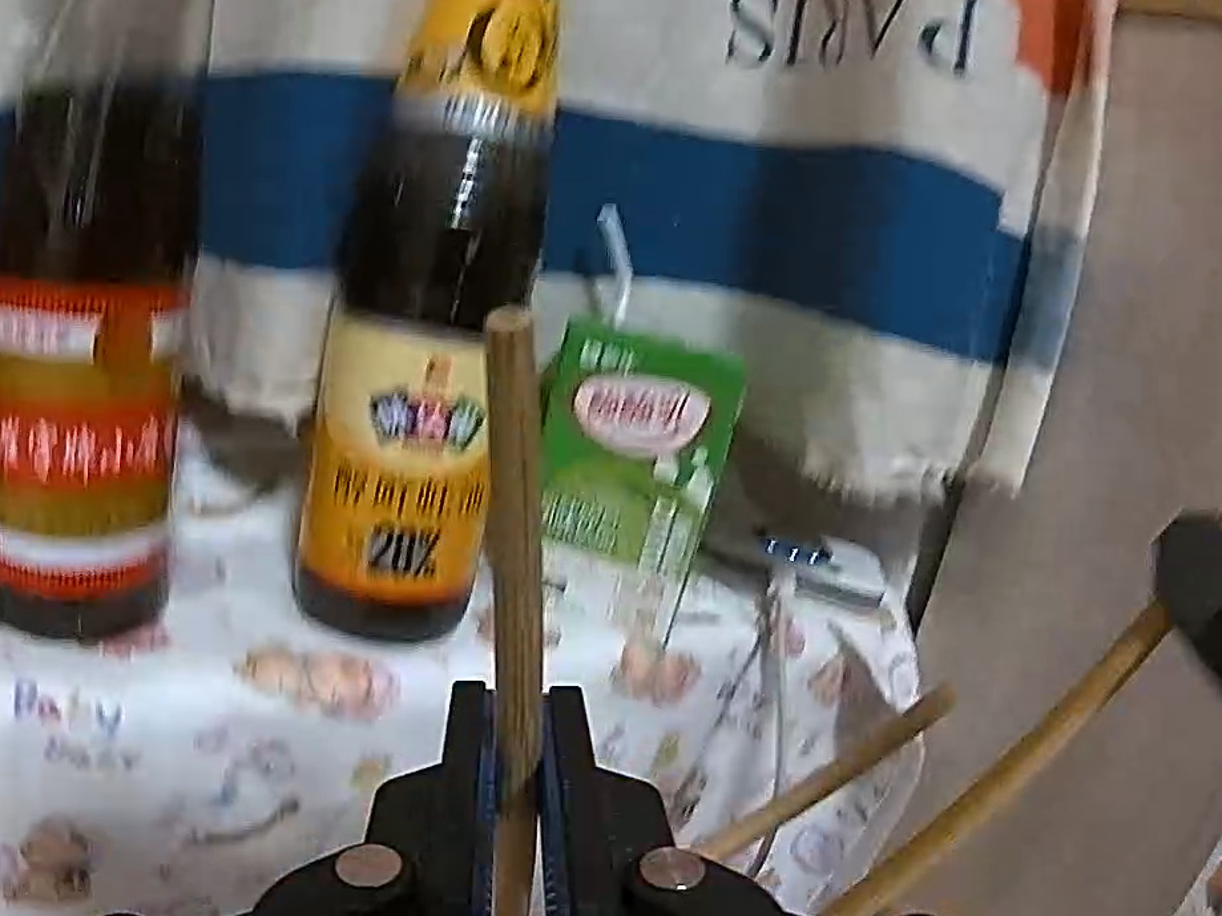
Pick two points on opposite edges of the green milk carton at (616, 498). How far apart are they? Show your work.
True size ≈ 9.0 cm
Edge pixels: (592, 585), (661, 338)
Size in the image = √((661 − 592)² + (585 − 338)²) = 256 px
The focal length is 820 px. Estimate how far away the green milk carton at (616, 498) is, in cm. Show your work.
Depth = focal length × true size / size in the image = 820 × 9.0 / 256 = 28.8 cm
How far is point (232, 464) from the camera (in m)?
0.306
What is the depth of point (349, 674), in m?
0.232
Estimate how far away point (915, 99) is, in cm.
21.9
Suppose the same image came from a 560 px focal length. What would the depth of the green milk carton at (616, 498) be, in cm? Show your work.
Depth = focal length × true size / size in the image = 560 × 9.0 / 256 = 19.7 cm
